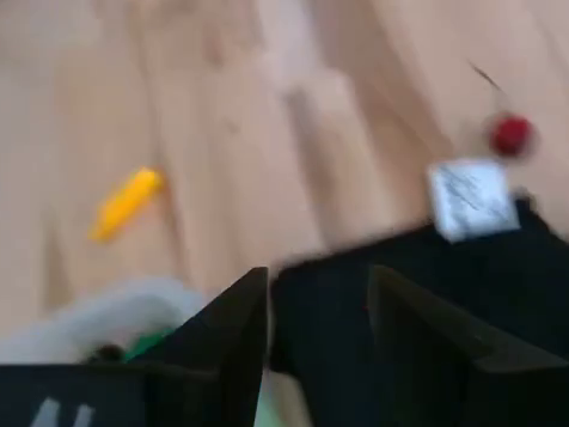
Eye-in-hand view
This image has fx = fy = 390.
**For the sentence 'the red cherry at column 513, row 130 is ___ than the small white tag at column 473, row 205', which word would give a correct statement, bigger or smaller?**
smaller

**Would someone be mistaken to describe the small white tag at column 473, row 205 as bigger than the red cherry at column 513, row 130?**
no

**When a scanner sweeps this picture from top to bottom, does it reach the small white tag at column 473, row 205 earlier than the red cherry at column 513, row 130?**
no

